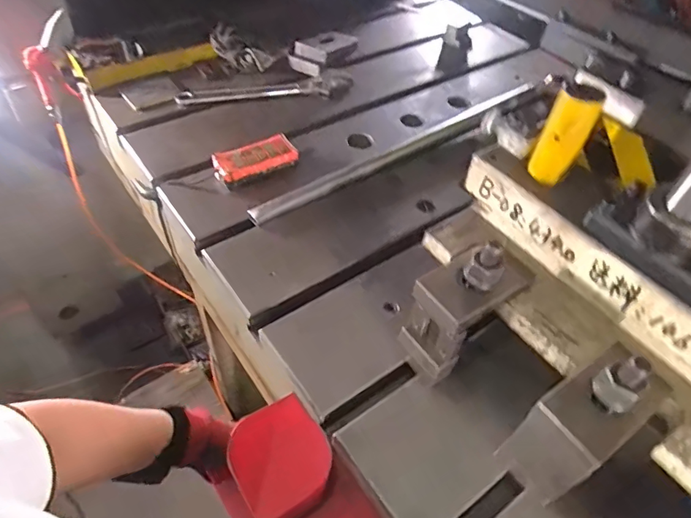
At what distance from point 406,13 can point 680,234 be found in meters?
1.541

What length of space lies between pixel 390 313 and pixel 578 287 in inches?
11.74

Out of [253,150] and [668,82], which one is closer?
[668,82]

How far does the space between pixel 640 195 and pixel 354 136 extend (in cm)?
69.1

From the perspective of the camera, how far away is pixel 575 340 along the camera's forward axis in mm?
627

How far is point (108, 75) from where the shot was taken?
1.304m

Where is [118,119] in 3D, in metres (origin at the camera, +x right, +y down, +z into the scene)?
(-0.588, -0.363, 1.250)

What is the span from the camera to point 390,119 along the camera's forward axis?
1.193 metres

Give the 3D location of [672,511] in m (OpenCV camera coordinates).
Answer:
(0.430, 0.332, 0.635)

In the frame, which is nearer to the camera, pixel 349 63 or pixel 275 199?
pixel 275 199

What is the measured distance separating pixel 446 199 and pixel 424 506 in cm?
58.3

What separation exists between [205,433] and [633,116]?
63.5 cm

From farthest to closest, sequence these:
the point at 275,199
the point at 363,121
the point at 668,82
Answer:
the point at 363,121 → the point at 275,199 → the point at 668,82

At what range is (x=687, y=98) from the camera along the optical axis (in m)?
0.563

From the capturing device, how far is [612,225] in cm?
56.4

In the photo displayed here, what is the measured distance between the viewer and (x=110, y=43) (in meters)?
1.234

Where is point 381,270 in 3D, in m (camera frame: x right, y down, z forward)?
(0.062, 0.021, 0.839)

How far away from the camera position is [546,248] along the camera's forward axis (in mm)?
639

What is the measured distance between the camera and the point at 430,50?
1.430 m

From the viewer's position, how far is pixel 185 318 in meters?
1.902

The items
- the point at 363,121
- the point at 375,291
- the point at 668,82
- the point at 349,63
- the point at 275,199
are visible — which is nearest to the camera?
the point at 668,82

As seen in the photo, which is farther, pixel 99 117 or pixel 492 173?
pixel 99 117

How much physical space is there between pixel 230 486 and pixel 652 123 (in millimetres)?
694
